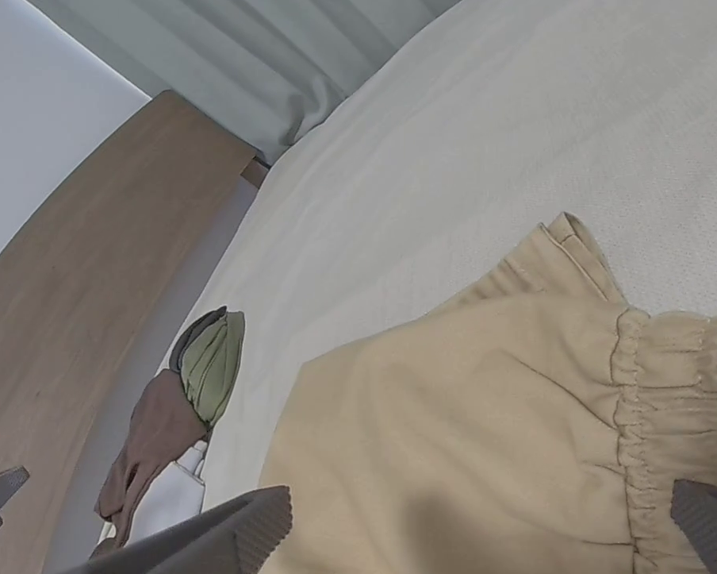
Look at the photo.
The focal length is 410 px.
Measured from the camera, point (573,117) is 221 millimeters away.
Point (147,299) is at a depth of 1052 millimeters.
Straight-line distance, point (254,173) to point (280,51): 418 millimeters.
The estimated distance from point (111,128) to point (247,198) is 500 millimeters.
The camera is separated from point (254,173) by 1431 millimeters.
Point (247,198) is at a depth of 1383 millimeters.
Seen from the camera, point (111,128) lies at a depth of 1230 millimeters.
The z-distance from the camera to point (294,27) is 1106 millimeters.
